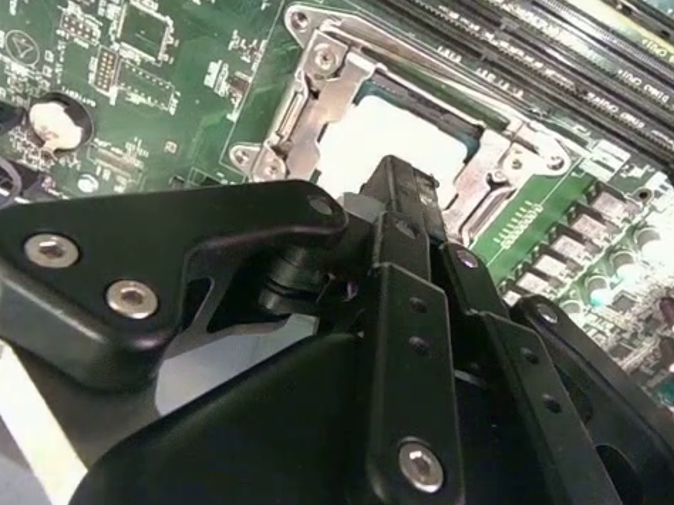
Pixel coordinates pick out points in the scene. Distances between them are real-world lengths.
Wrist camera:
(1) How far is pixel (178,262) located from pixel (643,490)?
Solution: About 8.3 centimetres.
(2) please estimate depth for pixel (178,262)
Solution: About 8.1 centimetres.
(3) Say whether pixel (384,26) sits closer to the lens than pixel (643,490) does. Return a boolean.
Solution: False
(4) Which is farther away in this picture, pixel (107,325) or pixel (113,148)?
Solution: Pixel (113,148).
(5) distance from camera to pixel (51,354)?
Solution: About 7.1 centimetres.
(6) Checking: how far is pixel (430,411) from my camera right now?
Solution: About 7.1 centimetres.
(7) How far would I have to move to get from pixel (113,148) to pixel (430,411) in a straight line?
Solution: About 18.7 centimetres.
